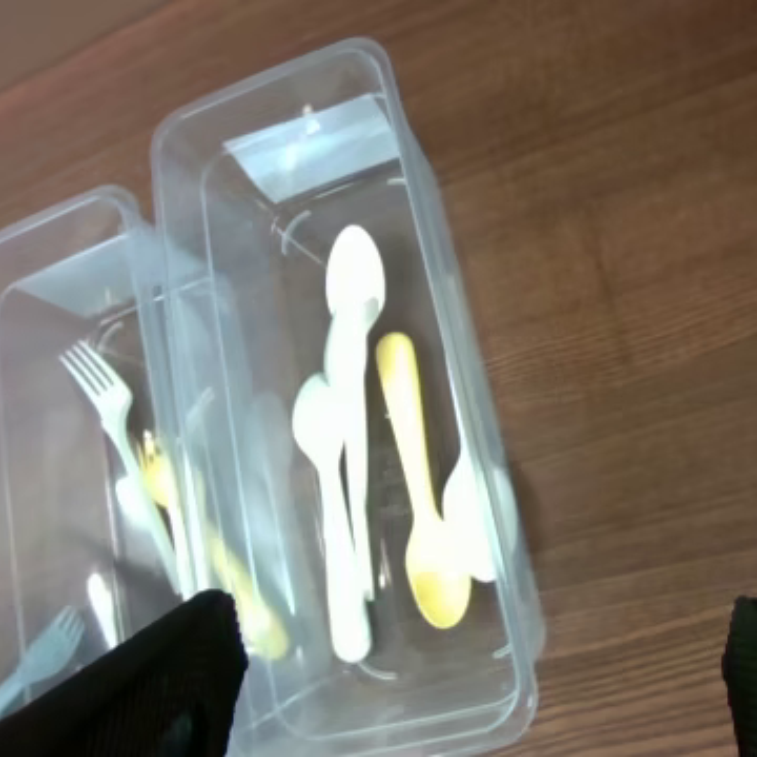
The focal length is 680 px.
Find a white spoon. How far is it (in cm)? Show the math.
Pixel: (316, 430)
Endpoints: (311, 380), (349, 661)
Span in pixels = √((349 − 311)² + (661 − 380)²) = 284 px
Real span ≈ 15.6 cm
Distance from the camera = focal length × real span / span in pixels = 680 × 15.6 / 284 = 37.4 cm
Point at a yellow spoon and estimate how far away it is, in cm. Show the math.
Pixel: (438, 579)
Endpoints: (381, 340), (450, 626)
Span in pixels = √((450 − 381)² + (626 − 340)²) = 294 px
Real span ≈ 15.8 cm
Distance from the camera = focal length × real span / span in pixels = 680 × 15.8 / 294 = 36.5 cm
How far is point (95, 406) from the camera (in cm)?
44.6
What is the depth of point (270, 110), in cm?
35.5
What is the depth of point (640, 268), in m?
0.373
